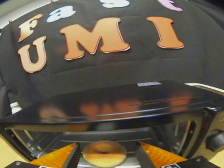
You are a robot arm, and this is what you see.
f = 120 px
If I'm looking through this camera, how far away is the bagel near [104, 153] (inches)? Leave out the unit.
5.8
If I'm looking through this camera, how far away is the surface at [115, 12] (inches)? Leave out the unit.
24.0
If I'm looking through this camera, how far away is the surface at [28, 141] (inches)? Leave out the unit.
5.9
